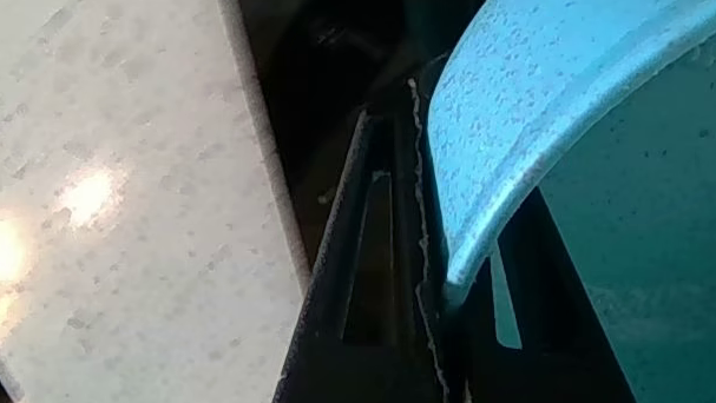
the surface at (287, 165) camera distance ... 208 millimeters.
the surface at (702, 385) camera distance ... 190 millimeters.
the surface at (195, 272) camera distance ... 232 millimeters.
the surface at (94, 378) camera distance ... 254 millimeters.
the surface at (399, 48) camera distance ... 192 millimeters.
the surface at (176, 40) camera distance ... 190 millimeters.
